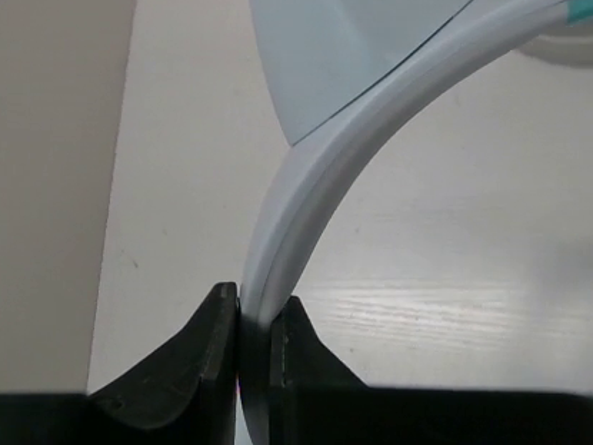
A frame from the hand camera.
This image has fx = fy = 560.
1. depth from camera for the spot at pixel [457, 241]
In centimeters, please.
about 43.2 centimeters
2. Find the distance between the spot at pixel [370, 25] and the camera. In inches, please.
about 4.2 inches
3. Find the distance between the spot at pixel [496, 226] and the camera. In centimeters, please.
about 42.3 centimeters
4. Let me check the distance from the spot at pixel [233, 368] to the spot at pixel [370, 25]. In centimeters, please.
about 6.7 centimeters
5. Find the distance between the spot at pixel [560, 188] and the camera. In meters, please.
about 0.408 meters
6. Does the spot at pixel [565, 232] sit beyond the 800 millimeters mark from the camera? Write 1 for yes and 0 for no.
0
